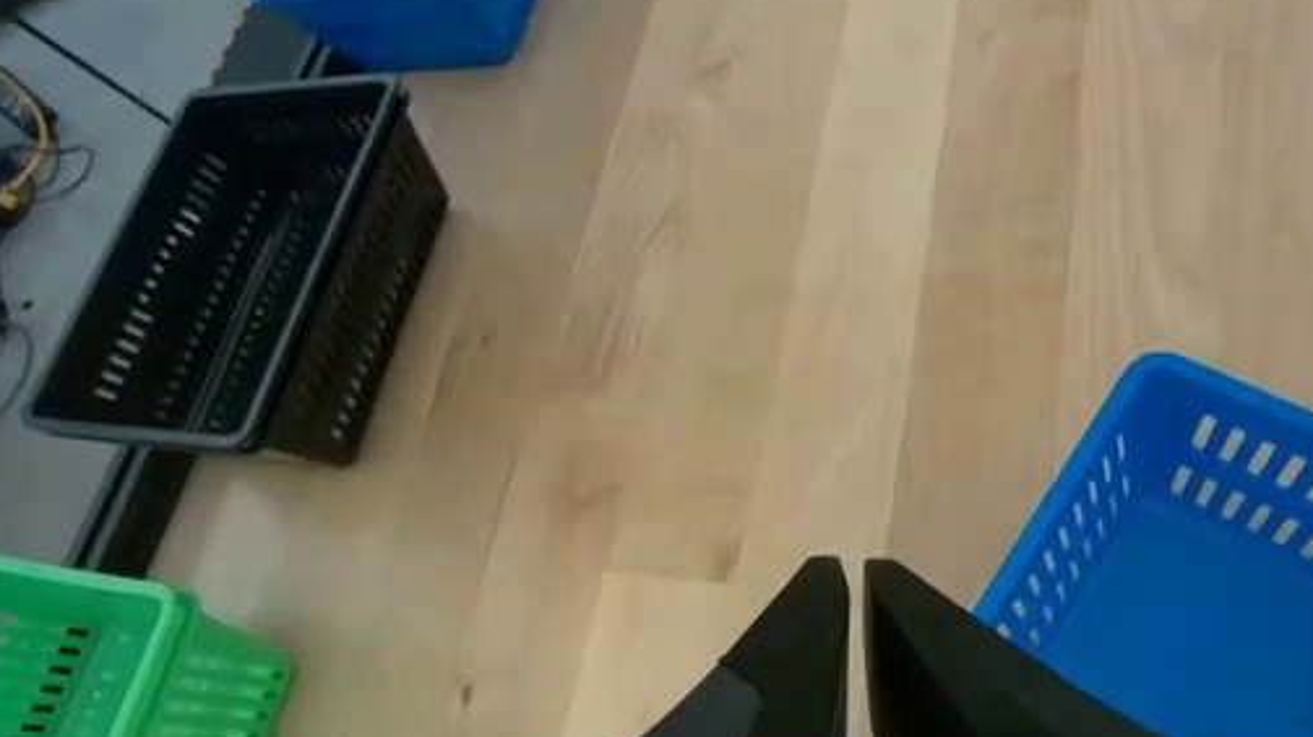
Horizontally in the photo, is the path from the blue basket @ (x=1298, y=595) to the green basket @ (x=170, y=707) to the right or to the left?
left

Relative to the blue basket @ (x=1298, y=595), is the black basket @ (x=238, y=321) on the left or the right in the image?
left

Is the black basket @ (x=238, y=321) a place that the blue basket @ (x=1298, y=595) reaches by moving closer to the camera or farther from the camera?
farther

